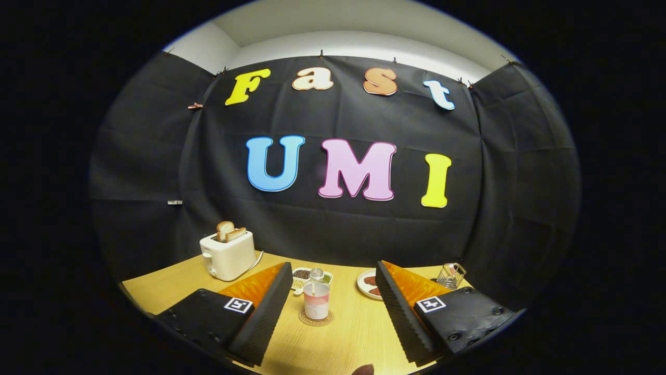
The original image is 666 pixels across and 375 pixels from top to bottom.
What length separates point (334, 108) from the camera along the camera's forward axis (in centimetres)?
74.0

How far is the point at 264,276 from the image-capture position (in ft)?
0.355

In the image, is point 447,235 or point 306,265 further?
point 447,235

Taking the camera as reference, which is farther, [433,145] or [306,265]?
[433,145]

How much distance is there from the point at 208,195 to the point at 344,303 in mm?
952

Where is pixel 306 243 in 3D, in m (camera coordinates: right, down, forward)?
(-0.145, 0.265, 0.762)

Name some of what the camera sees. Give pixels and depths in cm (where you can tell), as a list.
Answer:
- white toaster [228,255]: 42.6 cm
- white plate [364,286]: 47.8 cm
- wooden table [354,333]
- wire basket [450,276]
- round brown coaster [316,323]

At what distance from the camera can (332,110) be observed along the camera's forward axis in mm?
740

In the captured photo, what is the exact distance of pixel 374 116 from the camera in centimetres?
73.1

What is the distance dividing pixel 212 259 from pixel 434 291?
579 mm

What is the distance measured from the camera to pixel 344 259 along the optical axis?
75.3 cm

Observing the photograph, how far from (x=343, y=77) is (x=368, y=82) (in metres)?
0.142

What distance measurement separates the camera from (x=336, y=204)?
0.747 m

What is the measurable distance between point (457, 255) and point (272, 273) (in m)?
0.997

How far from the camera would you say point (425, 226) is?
2.382ft

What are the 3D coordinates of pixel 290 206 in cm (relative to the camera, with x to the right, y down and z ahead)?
(-21.4, 6.5, 76.1)

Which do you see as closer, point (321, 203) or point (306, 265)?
point (306, 265)

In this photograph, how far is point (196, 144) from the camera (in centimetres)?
77.5
